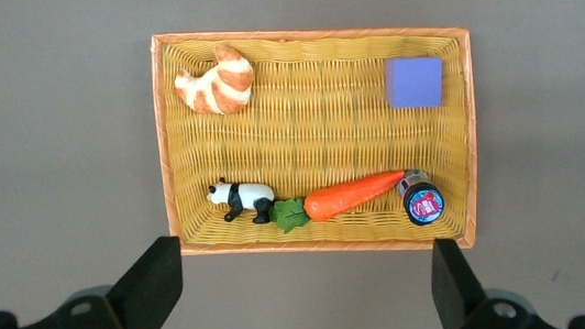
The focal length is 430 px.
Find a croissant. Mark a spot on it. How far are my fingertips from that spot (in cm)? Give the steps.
Where the fingertips would meet: at (306, 263), depth ≈ 16.4 cm
Croissant: at (221, 91), depth ≈ 53.8 cm
Forward = object depth − fingertip depth = 53.8 − 16.4 = 37.4 cm
Right of the fingertips ≈ -13.1 cm
Down from the fingertips ≈ -7.6 cm
Total distance = √(forward² + right² + down²) = √(37.4² + (-13.1)² + (-7.6)²) = 40.4 cm
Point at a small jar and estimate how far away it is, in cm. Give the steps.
Pixel: (423, 203)
Edges: (403, 204), (436, 188)
Size in the image = √((436 − 403)² + (204 − 188)²) = 37 px
Real size ≈ 4.4 cm
Distance = focal length × real size ÷ size in the image = 430 × 4.4 ÷ 37 = 51.1 cm
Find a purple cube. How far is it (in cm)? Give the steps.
Pixel: (414, 78)
Edges: (385, 82), (441, 82)
Size in the image = 441 − 385 = 56 px
Real size ≈ 7.0 cm
Distance = focal length × real size ÷ size in the image = 430 × 7.0 ÷ 56 = 53.8 cm
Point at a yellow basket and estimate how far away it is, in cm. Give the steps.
Pixel: (319, 125)
Edges: (158, 144), (475, 137)
Size in the image = √((475 − 158)² + (144 − 137)²) = 317 px
Real size ≈ 39.9 cm
Distance = focal length × real size ÷ size in the image = 430 × 39.9 ÷ 317 = 54.1 cm
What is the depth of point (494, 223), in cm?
61.7
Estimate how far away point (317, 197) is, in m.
0.57
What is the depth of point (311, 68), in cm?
58.8
